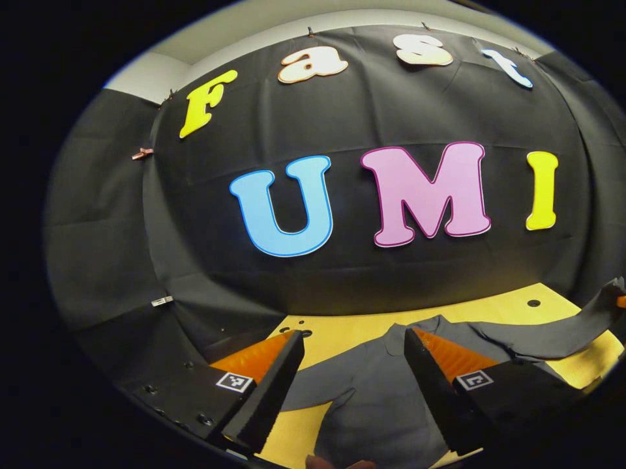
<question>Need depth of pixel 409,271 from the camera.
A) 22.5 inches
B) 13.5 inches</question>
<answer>A</answer>
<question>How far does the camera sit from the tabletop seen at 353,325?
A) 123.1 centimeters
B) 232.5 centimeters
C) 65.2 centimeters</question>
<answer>C</answer>
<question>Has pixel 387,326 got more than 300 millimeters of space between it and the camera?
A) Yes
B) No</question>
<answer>A</answer>
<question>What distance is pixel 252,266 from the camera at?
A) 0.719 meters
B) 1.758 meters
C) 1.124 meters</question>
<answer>A</answer>
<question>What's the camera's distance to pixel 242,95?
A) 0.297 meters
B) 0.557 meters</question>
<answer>B</answer>
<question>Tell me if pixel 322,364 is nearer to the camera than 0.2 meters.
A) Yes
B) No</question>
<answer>B</answer>
